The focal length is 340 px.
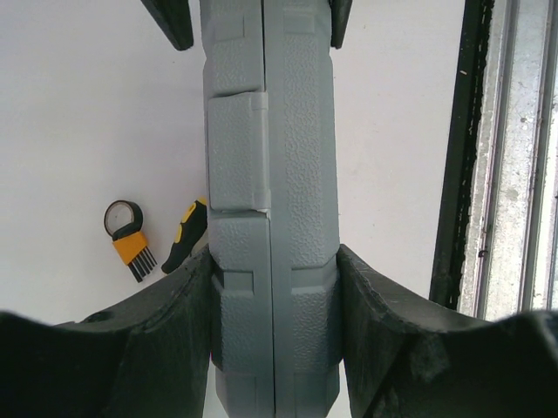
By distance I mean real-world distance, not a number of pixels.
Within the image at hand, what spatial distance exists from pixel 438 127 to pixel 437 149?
0.76 inches

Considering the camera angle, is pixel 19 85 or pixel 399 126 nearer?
pixel 399 126

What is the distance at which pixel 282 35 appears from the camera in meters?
0.114

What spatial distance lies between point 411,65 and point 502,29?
0.075 metres

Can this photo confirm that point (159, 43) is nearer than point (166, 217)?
No

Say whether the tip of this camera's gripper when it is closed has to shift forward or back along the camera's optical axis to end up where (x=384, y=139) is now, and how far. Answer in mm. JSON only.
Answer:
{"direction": "forward", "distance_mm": 151}

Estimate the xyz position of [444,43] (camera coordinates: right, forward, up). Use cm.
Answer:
(14.3, 29.5, 14.7)

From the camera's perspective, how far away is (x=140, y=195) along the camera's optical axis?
1.217ft

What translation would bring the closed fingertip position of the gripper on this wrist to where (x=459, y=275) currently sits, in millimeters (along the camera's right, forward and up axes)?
(146, 122, -35)

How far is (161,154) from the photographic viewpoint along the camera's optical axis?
0.369m

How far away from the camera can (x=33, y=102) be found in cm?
44.2

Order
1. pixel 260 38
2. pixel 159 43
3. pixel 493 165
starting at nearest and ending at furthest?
pixel 260 38, pixel 493 165, pixel 159 43

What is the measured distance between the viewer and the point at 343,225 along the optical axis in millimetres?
302

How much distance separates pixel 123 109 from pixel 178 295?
370mm

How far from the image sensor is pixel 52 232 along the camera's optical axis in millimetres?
403

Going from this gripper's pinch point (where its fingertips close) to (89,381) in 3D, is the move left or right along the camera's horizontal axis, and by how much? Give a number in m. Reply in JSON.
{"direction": "left", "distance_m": 0.028}

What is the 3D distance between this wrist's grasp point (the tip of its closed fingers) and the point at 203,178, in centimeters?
22.1

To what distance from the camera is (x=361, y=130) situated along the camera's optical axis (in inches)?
12.12

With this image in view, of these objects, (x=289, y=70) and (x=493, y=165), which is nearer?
(x=289, y=70)

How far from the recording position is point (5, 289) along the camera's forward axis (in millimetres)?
415

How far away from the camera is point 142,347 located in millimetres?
65

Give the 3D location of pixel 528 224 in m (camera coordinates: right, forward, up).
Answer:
(0.191, 0.259, -0.011)

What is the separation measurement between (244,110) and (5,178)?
1.568 feet

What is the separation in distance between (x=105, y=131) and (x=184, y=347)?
0.378 metres

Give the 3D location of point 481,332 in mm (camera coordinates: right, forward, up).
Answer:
(26, 43, -16)

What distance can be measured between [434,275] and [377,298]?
0.712 feet

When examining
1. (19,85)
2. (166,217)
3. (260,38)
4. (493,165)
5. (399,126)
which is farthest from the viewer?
(19,85)
